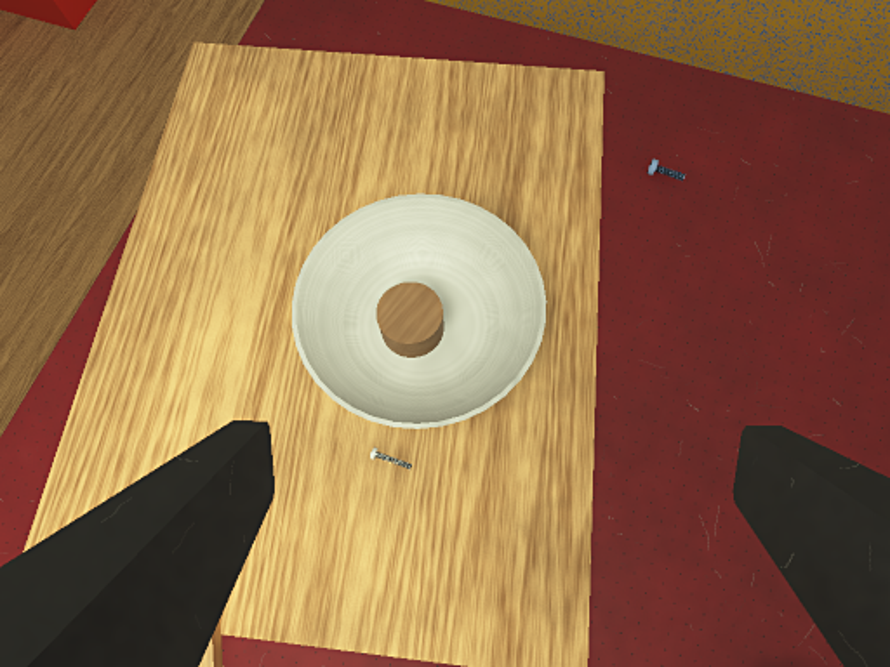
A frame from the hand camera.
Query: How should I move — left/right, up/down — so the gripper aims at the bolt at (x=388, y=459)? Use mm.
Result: Left 51 mm and down 123 mm
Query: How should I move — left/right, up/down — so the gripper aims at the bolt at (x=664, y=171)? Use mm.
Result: Right 144 mm and up 49 mm
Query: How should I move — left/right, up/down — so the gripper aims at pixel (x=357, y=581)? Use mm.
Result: Left 67 mm and down 183 mm
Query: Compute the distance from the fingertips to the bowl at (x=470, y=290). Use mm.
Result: 305 mm
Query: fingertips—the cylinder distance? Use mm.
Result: 269 mm
